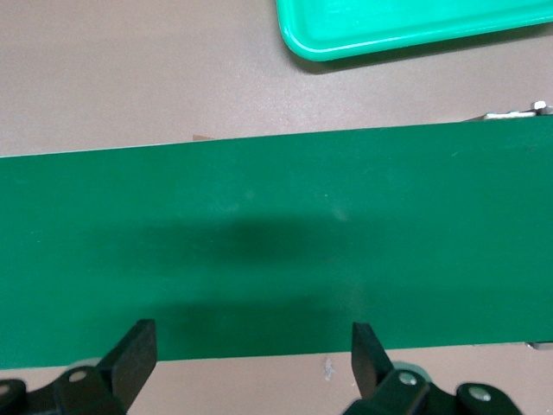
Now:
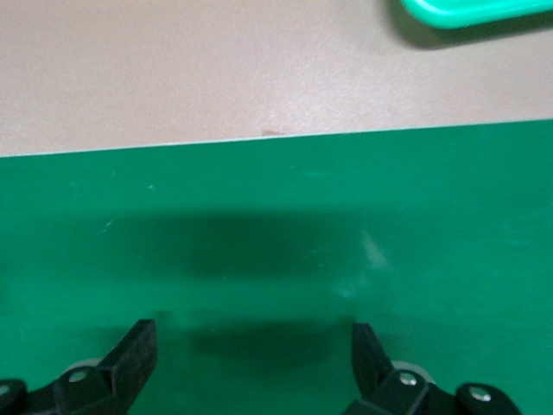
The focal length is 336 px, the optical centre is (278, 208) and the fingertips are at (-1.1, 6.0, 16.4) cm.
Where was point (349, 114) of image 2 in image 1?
[258, 122]
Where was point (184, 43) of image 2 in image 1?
[132, 69]
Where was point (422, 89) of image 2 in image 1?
[311, 103]
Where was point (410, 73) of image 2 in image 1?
[302, 91]
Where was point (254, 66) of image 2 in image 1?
[185, 86]
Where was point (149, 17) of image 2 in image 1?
[105, 50]
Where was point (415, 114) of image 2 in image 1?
[306, 122]
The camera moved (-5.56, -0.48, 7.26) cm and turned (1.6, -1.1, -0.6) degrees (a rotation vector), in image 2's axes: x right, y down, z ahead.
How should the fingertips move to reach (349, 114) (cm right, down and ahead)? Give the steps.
In image 1: (258, 122)
Lens distortion: small
With the camera's turn undone = (258, 122) rotated by (-1.6, 1.1, 0.6) degrees = (265, 132)
Parallax in x = 265 - 349 = -84 px
Pixels from centre = 265 - 278 = -13 px
Depth = (focal length * move right - pixels from centre * move ahead) / parallax = (336 * (-5.56) - (-13) * 7.26) / (-84) = (-1868.16 - (-94.38)) / (-84) = -1773.78 / (-84) = 21.1 cm
Right of the camera = (x - centre x) * depth / focal length = (349 - 278) * 21.1 / 336 = 4.5 cm
Down from the camera = (y - centre y) * depth / focal length = (114 - 208) * 21.1 / 336 = -5.9 cm
From the fingertips = (right, down, depth) - fingertips = (4.5, -5.9, 21.1) - (-1.1, 6.0, 16.4) = (5.6, -11.9, 4.7) cm
Would the fingertips close on that exact spot? no
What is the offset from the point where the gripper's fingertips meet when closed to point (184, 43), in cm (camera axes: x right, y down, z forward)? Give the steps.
In image 1: (132, 69)
Lens distortion: small
With the camera's turn undone = (132, 69) rotated by (-1.6, 1.1, 0.6) degrees = (143, 79)
Parallax in x = 143 - 184 = -41 px
Pixels from centre = 143 - 278 = -135 px
Depth = (focal length * move right - pixels from centre * move ahead) / parallax = (336 * (-5.56) - (-135) * 7.26) / (-41) = (-1868.16 - (-980.1)) / (-41) = -888.06 / (-41) = 21.7 cm
Right of the camera ≈ -6.2 cm
Down from the camera ≈ -10.8 cm
From the fingertips = (right, down, depth) - fingertips = (-6.2, -10.8, 21.7) - (-1.1, 6.0, 16.4) = (-5.1, -16.8, 5.3) cm
Would the fingertips close on that exact spot? no
